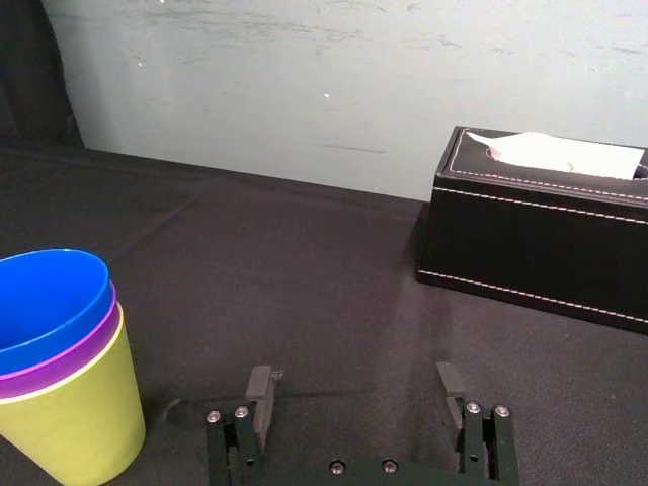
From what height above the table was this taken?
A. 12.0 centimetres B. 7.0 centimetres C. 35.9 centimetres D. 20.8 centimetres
D. 20.8 centimetres

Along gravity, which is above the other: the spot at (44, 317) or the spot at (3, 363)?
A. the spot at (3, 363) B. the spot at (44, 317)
A. the spot at (3, 363)

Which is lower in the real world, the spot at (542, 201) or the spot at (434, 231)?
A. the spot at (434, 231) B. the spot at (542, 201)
A. the spot at (434, 231)

